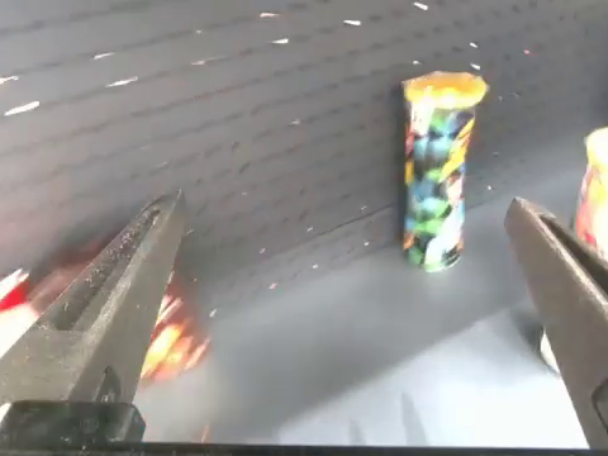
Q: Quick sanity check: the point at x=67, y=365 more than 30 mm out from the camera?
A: Yes.
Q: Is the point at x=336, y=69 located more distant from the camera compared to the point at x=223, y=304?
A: No.
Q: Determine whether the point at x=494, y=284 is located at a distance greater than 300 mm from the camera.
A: Yes.
